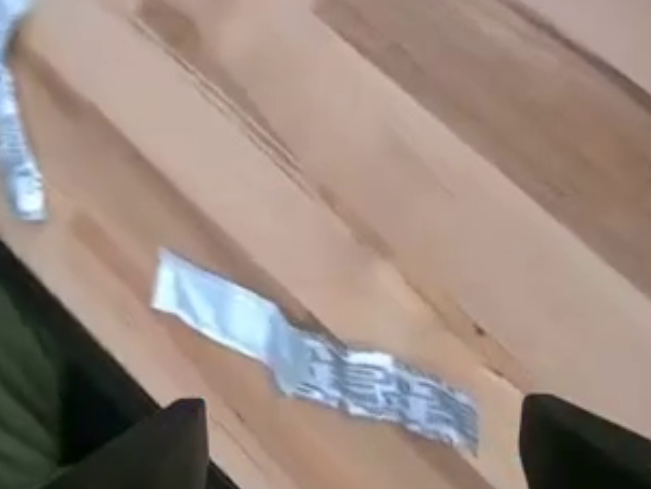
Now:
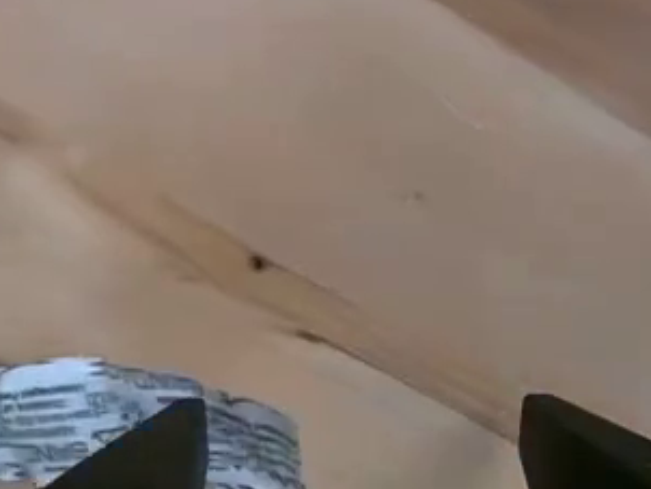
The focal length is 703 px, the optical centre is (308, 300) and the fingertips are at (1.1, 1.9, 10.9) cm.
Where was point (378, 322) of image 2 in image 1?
[530, 372]
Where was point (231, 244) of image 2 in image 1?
[470, 321]
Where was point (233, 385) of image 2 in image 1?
[455, 384]
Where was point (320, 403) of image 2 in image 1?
[493, 404]
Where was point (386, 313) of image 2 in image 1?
[535, 369]
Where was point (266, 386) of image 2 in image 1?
[469, 389]
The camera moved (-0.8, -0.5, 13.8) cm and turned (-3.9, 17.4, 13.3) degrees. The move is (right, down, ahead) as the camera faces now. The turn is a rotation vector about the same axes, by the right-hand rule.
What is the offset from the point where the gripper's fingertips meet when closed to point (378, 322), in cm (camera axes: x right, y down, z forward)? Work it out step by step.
In image 1: (530, 372)
Lens distortion: small
Corrected for the turn = (530, 372) rotated by (3.9, -17.4, -13.3) degrees = (315, 295)
Parallax in x = 315 - 378 = -63 px
Pixels from centre = 315 - 308 = 7 px
Depth = (focal length * move right - pixels from centre * move ahead) / parallax = (703 * (-0.8) - 7 * 13.8) / (-63) = (-562.4 - 96.6) / (-63) = -659 / (-63) = 10.5 cm
Right of the camera = (x - centre x) * depth / focal length = (378 - 308) * 10.5 / 703 = 1.0 cm
Down from the camera = (y - centre y) * depth / focal length = (322 - 300) * 10.5 / 703 = 0.3 cm
Offset = (right, down, depth) - fingertips = (1.0, 0.3, 10.5) - (1.1, 1.9, 10.9) = (-0.1, -1.6, -0.4) cm
Between the fingers? maybe
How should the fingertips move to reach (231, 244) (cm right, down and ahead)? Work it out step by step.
In image 1: (470, 321)
Lens distortion: small, but the shift is too small to rely on once the turn is undone
Depth ≈ 11.1 cm
Right of the camera = (x - centre x) * depth / focal length = (231 - 308) * 11.1 / 703 = -1.2 cm
Down from the camera = (y - centre y) * depth / focal length = (244 - 300) * 11.1 / 703 = -0.9 cm
Offset = (right, down, depth) - fingertips = (-1.2, -0.9, 11.1) - (1.1, 1.9, 10.9) = (-2.3, -2.8, 0.2) cm
Between the fingers? no
